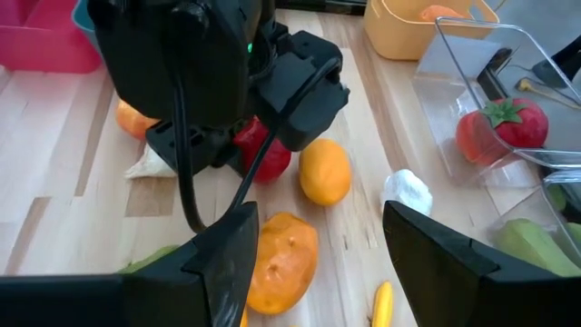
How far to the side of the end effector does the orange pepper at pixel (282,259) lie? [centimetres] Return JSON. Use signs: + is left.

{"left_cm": 2.0}

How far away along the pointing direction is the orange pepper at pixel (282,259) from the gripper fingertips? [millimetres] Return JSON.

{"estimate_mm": 105}

